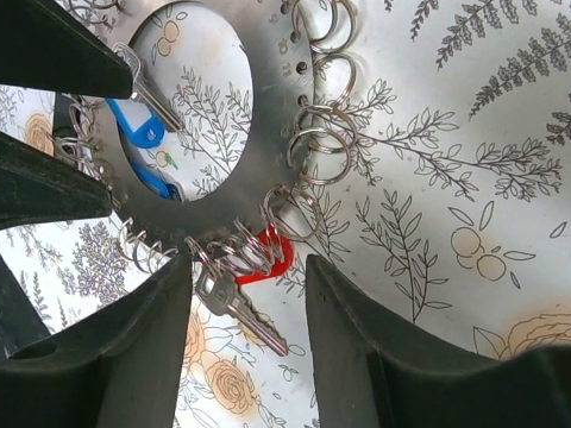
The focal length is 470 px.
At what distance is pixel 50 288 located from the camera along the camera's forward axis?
30.6 centimetres

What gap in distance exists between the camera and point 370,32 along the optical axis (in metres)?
0.156

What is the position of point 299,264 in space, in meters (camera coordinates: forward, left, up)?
(0.189, -0.005, -0.020)

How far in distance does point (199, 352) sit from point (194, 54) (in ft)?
0.468

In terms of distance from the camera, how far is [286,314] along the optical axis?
197 millimetres

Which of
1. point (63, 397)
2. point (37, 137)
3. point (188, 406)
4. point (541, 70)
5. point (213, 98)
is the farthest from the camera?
point (37, 137)

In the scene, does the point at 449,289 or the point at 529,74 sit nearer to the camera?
the point at 529,74

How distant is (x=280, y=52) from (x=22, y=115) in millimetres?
206

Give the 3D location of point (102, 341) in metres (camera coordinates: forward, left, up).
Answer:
(0.078, 0.031, -0.022)

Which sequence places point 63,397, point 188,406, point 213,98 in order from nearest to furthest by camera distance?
point 63,397 → point 213,98 → point 188,406

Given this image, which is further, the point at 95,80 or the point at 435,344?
the point at 95,80

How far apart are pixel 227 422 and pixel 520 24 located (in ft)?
0.678

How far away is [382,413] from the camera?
62 millimetres

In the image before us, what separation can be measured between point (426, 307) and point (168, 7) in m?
0.164

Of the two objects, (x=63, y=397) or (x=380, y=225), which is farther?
(x=380, y=225)

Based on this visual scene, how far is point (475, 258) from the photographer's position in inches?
5.96

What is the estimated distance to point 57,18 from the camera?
14.6cm

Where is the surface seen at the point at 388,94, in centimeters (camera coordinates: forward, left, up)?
(15.7, -3.4, 4.0)

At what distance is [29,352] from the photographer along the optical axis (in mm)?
70

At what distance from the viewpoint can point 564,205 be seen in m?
0.135

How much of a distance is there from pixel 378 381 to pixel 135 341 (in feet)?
0.135

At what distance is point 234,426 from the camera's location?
228 mm

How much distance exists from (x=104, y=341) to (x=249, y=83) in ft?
0.434
